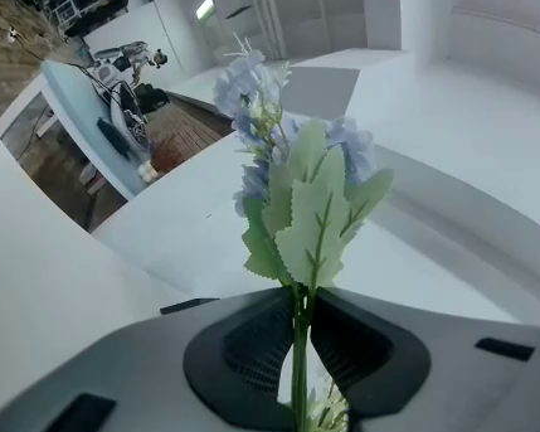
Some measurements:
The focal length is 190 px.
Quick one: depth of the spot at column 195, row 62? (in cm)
400.3 cm

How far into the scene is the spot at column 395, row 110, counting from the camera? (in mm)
575 mm

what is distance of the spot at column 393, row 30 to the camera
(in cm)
57.2 cm

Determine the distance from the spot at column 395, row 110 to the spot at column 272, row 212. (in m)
0.793 m

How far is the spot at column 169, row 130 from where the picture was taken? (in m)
1.892 m

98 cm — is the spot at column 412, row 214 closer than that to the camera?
yes

